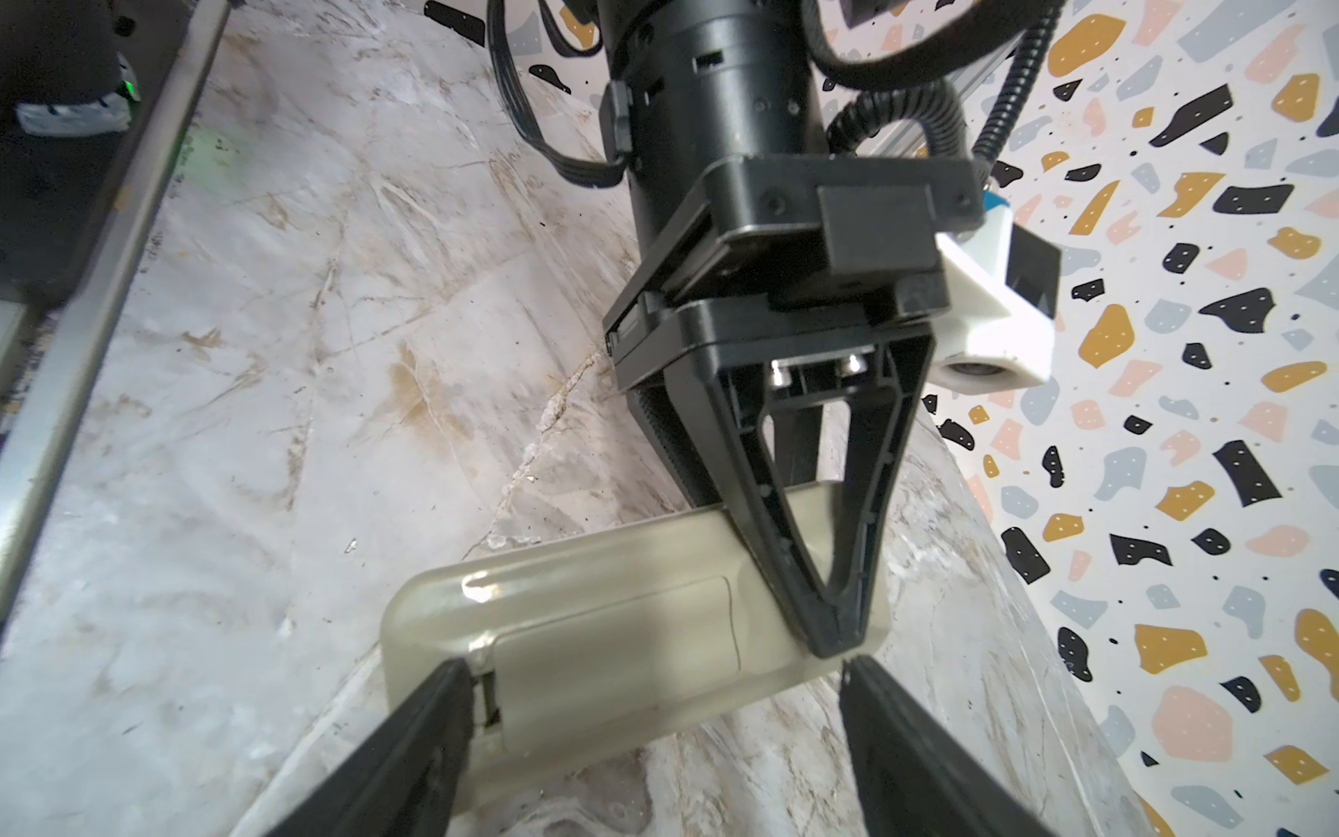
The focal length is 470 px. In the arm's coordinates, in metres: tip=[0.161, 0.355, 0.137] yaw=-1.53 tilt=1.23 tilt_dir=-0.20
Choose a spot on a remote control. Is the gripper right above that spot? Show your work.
Remote control: at (616, 623)
Where the gripper would land: (623, 693)
Error right in the picture ~ -0.006 m
Error up in the picture ~ 0.011 m
Picture right, in the arm's axes = (cos(yaw), sin(yaw)) = (cos(-1.53), sin(-1.53)) = (0.041, -0.999)
Picture up, in the arm's axes = (-sin(yaw), cos(yaw)) = (0.999, 0.041)
Move = error right * picture right + error up * picture up = -0.006 * (0.041, -0.999) + 0.011 * (0.999, 0.041) = (0.011, 0.006) m
New position = tip + move = (0.161, 0.355) + (0.011, 0.006) = (0.172, 0.361) m
Length of the move = sqrt(0.011**2 + 0.006**2) = 0.013 m
Lined up (within 0.02 m)? 0.013 < 0.02, so yes
